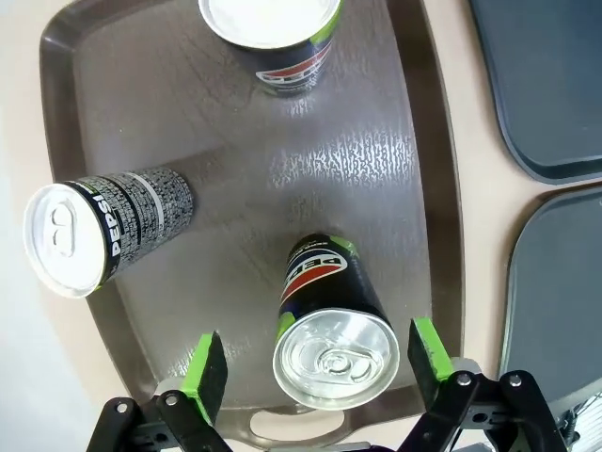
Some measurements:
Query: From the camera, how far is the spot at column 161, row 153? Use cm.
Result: 22.8 centimetres
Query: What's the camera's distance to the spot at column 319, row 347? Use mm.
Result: 126 millimetres
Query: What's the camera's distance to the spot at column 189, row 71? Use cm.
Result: 21.4 centimetres
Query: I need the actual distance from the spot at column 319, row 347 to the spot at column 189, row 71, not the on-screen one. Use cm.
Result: 19.9 centimetres
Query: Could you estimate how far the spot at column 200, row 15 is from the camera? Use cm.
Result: 20.3 centimetres
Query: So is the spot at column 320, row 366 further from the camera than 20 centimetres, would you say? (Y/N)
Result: N
